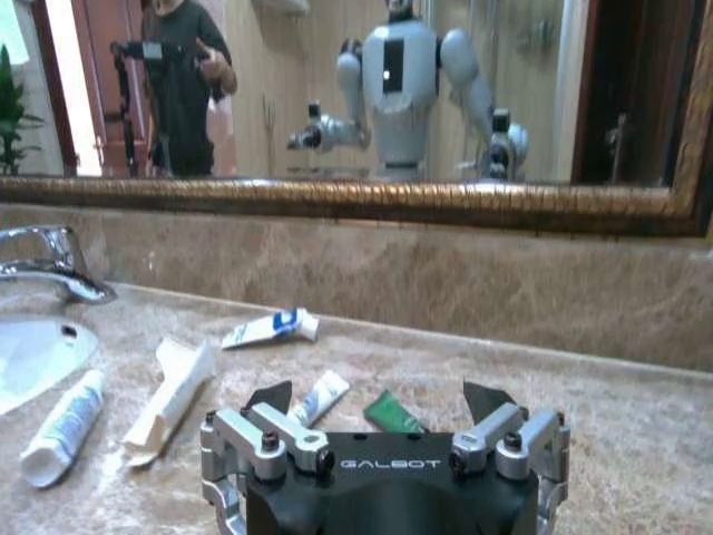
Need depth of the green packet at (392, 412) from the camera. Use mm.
roughly 412 millimeters
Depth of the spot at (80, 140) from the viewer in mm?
roughly 2332 millimeters
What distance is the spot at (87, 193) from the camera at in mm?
roughly 776 millimeters
